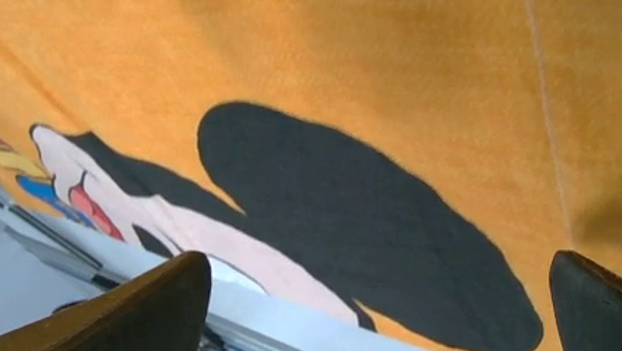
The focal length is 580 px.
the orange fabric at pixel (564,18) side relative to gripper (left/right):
Right.
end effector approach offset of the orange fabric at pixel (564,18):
0.9 centimeters.
